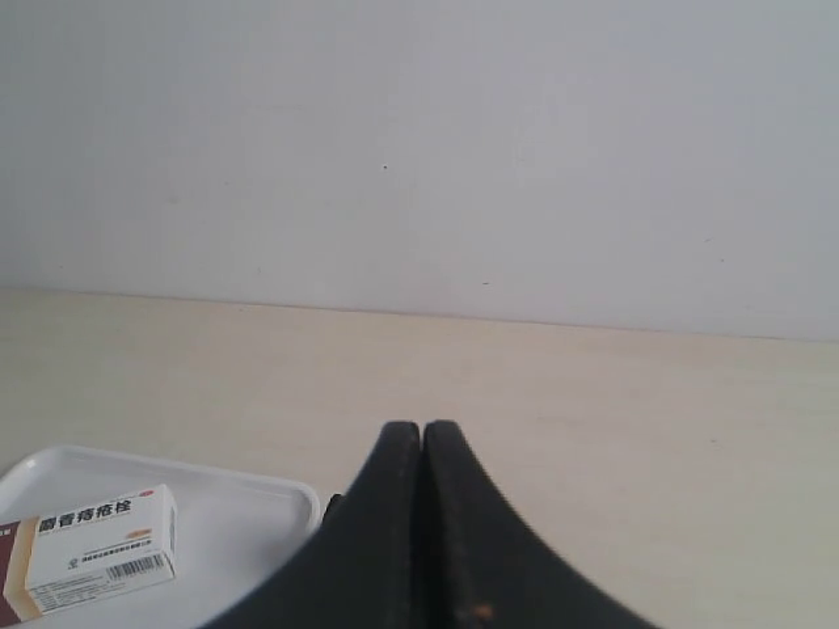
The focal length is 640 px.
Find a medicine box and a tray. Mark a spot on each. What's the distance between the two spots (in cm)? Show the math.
Medicine box: at (92, 552), depth ≈ 42.1 cm
Tray: at (251, 513), depth ≈ 47.0 cm
Gap across the image ≈ 9.0 cm
Depth gap = 47.0 − 42.1 = 4.9 cm
Straight-line distance = √(gap across the image² + depth gap²) = √(9.0² + 4.9²) = 10.2 cm
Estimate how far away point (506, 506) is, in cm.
8.7
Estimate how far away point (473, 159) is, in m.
0.559
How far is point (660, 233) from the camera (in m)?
0.557
